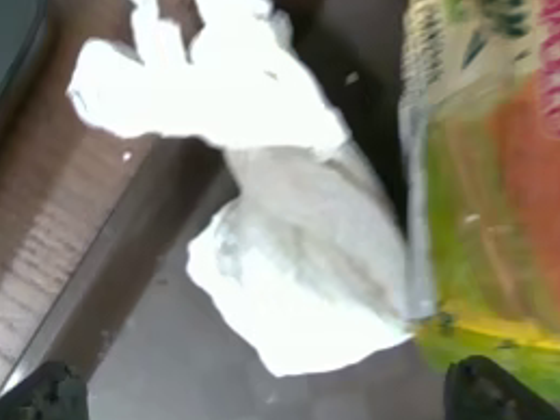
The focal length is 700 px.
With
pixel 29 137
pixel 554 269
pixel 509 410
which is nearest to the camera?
pixel 509 410

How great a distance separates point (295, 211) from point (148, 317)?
0.048 m

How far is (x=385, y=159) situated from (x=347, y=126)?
0.47 inches

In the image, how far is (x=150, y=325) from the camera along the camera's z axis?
0.164 meters

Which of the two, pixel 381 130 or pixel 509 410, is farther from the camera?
pixel 381 130

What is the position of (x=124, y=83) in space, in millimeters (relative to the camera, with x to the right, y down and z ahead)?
(-31, -25, 136)

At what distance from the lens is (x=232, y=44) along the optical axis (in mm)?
132

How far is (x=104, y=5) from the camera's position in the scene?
0.158 meters

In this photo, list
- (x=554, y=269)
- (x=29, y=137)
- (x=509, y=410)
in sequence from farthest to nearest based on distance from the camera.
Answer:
(x=29, y=137)
(x=554, y=269)
(x=509, y=410)

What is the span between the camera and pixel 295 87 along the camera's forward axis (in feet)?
0.440

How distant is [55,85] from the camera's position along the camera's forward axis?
159mm

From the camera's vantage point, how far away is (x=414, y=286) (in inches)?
5.71

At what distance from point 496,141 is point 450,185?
0.041ft

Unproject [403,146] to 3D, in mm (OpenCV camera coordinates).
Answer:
(27, -14, 154)

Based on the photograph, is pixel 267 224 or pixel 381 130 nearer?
pixel 267 224

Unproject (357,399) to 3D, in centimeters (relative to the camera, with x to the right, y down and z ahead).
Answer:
(1.8, 4.4, 16.9)

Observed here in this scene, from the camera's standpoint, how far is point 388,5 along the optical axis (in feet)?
0.534

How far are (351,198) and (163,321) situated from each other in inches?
2.17

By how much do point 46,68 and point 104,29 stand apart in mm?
16

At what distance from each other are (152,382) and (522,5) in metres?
0.115

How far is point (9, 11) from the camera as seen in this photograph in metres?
0.156

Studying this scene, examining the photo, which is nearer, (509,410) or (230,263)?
(509,410)

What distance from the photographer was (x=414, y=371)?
170mm
